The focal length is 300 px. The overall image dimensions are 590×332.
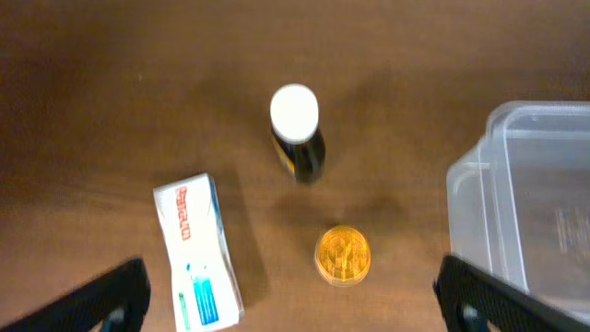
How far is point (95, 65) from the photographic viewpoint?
0.342 meters

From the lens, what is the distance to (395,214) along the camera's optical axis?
0.272 meters

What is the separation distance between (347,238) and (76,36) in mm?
393

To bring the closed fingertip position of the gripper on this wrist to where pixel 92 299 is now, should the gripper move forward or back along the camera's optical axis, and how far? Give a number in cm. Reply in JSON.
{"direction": "back", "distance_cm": 2.6}

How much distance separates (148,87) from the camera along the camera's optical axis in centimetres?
32.9

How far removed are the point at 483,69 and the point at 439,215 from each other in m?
0.165

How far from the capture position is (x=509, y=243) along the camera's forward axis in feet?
0.562

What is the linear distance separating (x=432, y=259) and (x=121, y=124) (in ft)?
1.100

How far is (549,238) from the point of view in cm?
25.7

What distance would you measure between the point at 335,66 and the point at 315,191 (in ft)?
0.454

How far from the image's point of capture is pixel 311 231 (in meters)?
0.272

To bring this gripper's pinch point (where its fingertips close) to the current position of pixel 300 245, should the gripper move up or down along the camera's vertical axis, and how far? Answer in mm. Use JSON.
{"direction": "down", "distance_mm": 37}

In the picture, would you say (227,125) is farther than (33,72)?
No

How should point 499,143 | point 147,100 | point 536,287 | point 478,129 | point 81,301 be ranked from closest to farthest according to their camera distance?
1. point 81,301
2. point 499,143
3. point 536,287
4. point 478,129
5. point 147,100

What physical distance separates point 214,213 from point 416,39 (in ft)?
0.917

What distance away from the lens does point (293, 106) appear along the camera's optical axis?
18.7cm

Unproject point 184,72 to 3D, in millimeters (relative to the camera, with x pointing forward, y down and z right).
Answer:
(332, -105, -123)

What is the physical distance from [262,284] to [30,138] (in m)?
0.294

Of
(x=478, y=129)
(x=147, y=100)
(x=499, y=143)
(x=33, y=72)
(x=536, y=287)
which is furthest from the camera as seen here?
(x=33, y=72)

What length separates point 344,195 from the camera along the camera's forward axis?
0.917 feet

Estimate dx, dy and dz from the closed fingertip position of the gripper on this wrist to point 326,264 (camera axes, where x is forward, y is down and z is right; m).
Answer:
(0.119, 0.036, 0.023)

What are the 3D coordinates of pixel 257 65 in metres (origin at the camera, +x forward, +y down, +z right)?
(0.329, -0.112, -0.042)

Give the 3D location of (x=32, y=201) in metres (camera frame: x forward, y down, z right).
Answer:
(0.297, 0.035, -0.263)

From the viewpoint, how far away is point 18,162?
0.310 metres

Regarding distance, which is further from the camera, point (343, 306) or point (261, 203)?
point (261, 203)

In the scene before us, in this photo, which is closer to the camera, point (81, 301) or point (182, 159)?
point (81, 301)

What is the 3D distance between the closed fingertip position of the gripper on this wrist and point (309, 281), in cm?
17.8
